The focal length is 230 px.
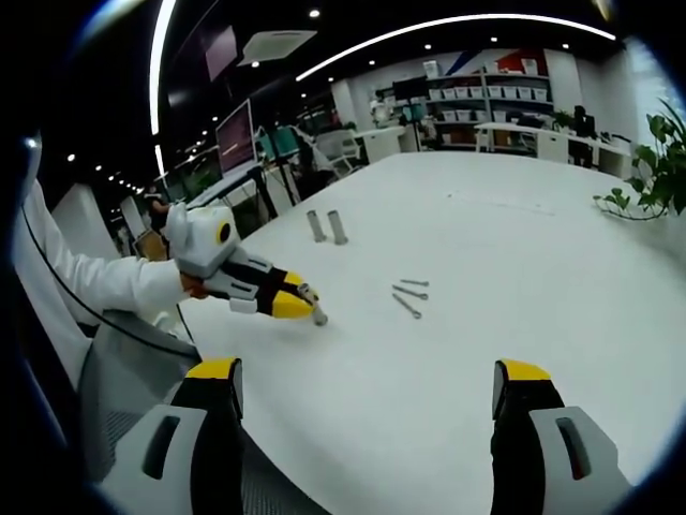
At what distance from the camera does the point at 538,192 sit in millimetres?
428

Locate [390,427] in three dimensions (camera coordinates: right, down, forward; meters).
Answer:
(0.029, 0.140, 0.157)

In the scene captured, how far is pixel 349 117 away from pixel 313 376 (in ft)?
20.026

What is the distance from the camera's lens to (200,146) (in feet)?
12.246

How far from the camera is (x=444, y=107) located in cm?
387.4

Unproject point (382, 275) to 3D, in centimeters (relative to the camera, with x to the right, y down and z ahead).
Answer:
(3.7, 1.7, 32.9)

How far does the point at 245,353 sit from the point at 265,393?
0.075 meters

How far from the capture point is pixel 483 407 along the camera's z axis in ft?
0.476

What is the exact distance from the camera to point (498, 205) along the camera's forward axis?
41.7cm

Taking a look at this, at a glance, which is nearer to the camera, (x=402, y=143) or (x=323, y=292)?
(x=323, y=292)

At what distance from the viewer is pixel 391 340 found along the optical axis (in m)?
0.235

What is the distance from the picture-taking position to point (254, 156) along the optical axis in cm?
63.3

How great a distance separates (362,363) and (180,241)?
22.9 cm

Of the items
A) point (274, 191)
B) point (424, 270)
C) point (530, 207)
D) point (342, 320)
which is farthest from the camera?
point (274, 191)

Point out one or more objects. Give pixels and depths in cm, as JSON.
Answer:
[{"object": "cotter pins", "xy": [411, 293], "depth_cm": 28.2}]

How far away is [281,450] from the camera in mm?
151

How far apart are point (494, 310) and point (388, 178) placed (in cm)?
62.0

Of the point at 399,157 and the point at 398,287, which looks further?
the point at 399,157
